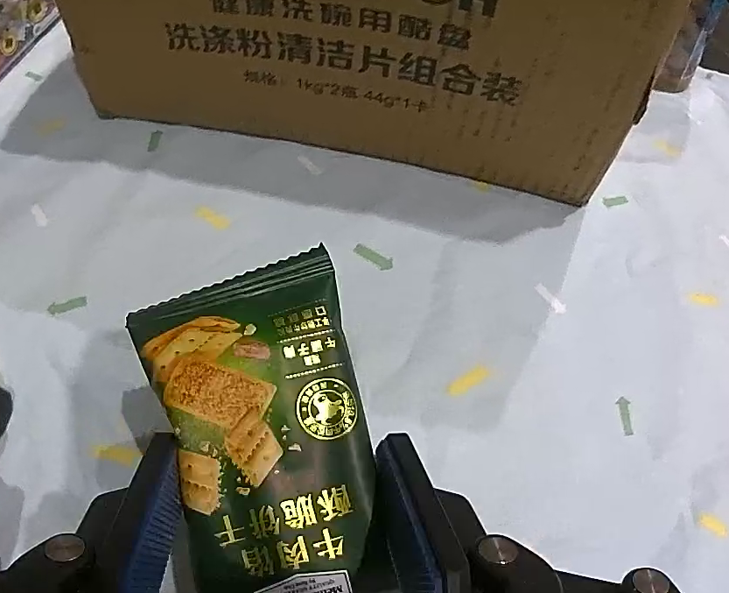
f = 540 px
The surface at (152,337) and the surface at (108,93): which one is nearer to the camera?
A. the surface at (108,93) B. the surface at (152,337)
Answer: B
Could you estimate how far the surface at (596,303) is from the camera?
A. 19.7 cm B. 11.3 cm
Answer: A
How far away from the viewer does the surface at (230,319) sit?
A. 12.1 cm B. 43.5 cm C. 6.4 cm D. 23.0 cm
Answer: A
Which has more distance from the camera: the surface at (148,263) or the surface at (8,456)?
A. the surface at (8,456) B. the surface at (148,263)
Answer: B
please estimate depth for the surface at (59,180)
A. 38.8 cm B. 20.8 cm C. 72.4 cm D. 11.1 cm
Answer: B
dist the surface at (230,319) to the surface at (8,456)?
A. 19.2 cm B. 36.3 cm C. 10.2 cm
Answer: C
